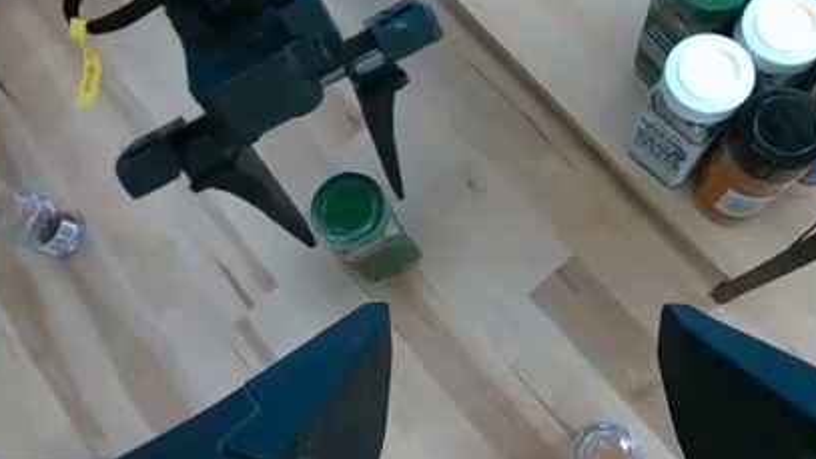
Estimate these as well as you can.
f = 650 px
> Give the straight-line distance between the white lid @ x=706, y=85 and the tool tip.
25.7 cm
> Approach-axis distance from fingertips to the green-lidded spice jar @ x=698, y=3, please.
26.3 cm
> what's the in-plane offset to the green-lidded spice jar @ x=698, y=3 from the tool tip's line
right 11.0 cm, up 4.3 cm
